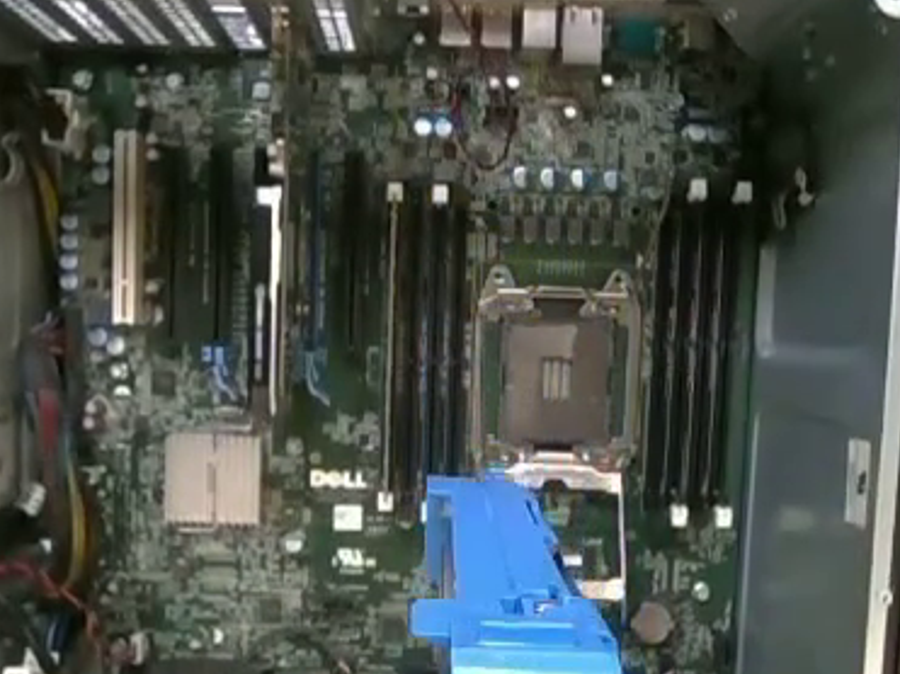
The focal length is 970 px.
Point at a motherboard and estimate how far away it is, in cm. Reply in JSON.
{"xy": [355, 282], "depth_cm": 44.5}
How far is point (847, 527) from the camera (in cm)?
34.9
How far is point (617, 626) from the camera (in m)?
0.465
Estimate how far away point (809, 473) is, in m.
0.389
